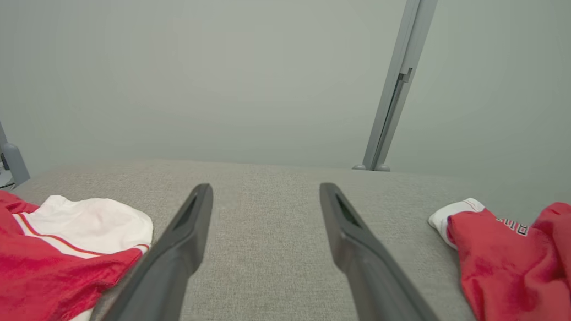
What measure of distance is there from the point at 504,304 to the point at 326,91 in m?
0.545

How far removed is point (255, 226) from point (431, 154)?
668 millimetres

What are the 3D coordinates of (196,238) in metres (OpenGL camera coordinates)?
(-0.026, -0.023, -0.078)

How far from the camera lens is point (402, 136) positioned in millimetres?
749

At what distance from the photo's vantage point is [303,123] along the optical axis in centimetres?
70.1

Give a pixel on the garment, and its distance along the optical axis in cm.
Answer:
[537, 270], 21.3 cm

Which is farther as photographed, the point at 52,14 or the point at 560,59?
the point at 560,59

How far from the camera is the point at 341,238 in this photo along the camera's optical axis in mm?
79

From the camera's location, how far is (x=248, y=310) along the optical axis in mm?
197

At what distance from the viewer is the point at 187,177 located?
369mm

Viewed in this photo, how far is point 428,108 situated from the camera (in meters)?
0.714

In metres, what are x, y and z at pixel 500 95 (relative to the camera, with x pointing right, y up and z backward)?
(0.546, 0.166, -0.703)

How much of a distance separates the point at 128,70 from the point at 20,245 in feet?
1.712

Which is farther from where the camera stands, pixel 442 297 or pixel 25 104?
pixel 25 104

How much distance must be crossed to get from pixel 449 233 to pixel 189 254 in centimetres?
28.5

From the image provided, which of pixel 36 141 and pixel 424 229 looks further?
pixel 36 141

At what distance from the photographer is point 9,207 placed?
0.789 feet

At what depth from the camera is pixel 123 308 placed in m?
0.055
